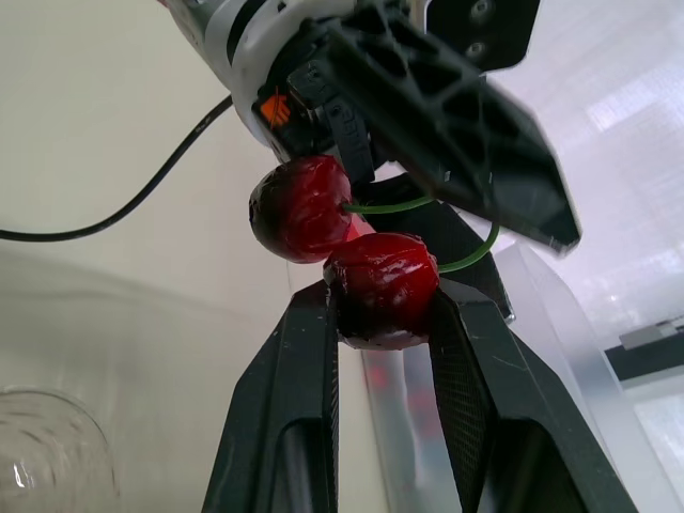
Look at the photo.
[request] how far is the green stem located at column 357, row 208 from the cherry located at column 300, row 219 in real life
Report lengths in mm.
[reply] Roughly 17 millimetres.
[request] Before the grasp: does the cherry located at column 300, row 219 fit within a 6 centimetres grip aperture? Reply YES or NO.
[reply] YES.
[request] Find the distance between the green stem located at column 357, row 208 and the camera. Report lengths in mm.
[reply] Roughly 113 millimetres.
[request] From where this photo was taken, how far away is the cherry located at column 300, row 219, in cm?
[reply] Roughly 10.6 centimetres.
